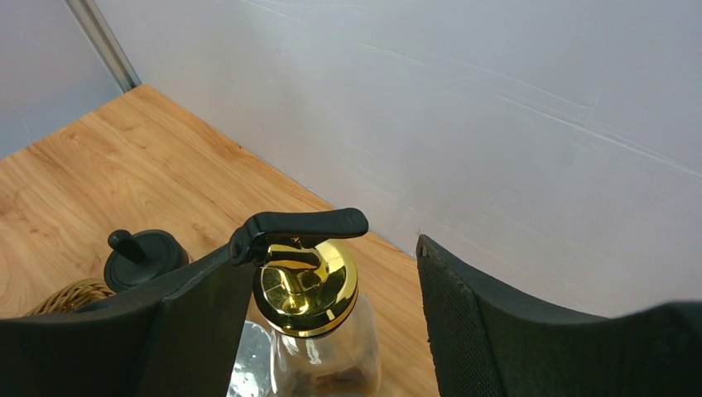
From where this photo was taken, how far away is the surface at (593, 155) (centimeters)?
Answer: 20.0
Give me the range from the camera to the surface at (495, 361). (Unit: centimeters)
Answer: 6.8
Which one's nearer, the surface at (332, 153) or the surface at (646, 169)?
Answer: surface at (646, 169)
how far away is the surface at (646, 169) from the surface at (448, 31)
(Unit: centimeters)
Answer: 13.2
